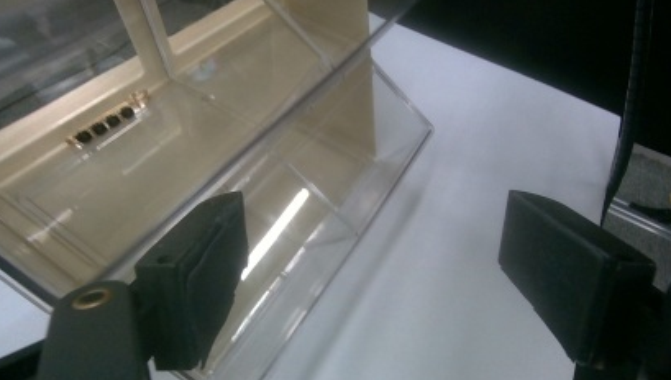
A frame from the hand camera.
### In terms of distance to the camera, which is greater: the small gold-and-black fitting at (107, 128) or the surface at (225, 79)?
surface at (225, 79)

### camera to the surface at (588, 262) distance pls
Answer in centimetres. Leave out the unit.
6.8

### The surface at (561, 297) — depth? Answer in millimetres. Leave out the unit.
75

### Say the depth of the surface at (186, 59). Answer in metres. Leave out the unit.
0.249

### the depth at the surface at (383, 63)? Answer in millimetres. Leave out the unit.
492

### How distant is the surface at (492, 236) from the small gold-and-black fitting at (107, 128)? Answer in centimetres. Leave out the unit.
33.2

